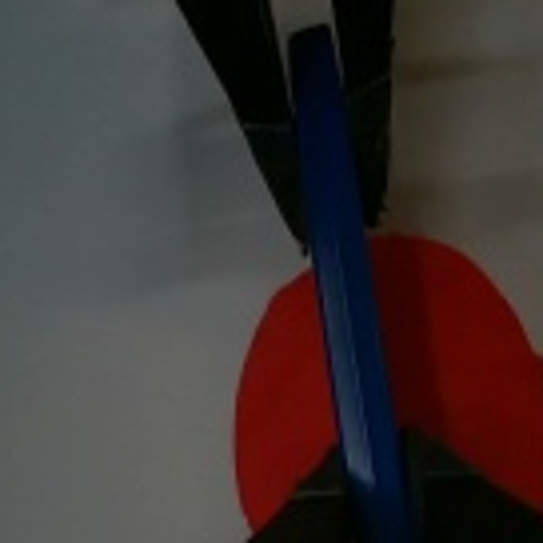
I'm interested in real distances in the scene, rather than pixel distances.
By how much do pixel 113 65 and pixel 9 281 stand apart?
67mm

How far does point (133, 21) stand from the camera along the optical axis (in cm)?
24.1

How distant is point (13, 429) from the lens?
0.190m

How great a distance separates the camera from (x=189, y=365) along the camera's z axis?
0.616 feet

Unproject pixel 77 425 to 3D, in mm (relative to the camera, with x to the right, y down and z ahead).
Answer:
(-55, 34, 188)

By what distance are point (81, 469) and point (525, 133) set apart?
0.155 meters

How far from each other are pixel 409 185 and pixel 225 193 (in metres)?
0.058

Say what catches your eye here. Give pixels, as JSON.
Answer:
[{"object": "dough", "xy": [461, 373]}, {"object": "pizza cutter", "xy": [353, 273]}]

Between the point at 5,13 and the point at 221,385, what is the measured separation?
0.455 feet

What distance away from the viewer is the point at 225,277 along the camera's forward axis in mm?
196

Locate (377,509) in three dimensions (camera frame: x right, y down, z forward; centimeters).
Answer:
(2.0, 3.4, 11.5)

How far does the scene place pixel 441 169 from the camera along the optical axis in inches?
7.69

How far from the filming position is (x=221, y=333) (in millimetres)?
189

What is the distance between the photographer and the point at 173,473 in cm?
17.7

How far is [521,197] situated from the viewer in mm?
188
